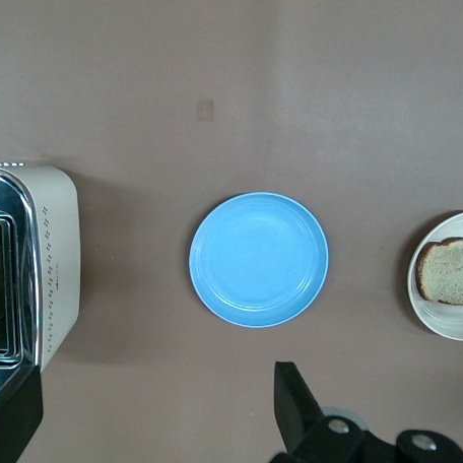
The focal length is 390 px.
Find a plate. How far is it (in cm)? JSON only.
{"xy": [258, 252], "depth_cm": 57.4}
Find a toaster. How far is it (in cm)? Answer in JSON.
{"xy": [5, 218], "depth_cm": 38.5}
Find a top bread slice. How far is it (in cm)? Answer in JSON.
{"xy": [461, 270], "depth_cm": 56.7}
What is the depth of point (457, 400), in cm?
62.3
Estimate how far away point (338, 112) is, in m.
0.55
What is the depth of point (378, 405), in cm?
62.3
